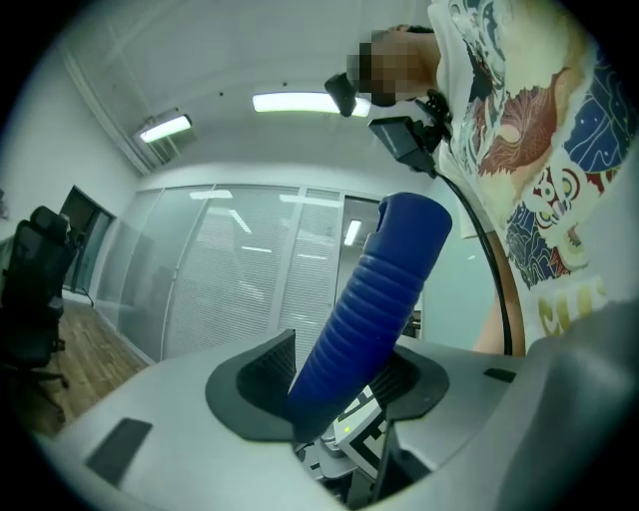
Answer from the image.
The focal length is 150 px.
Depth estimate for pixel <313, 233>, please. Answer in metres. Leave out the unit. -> 1.535
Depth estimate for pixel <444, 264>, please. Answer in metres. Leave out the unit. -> 1.157
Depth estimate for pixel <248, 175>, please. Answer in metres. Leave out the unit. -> 1.819
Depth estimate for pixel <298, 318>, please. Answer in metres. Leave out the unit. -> 1.224
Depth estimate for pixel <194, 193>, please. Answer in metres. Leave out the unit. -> 1.728
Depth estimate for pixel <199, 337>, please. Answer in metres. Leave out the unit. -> 1.091
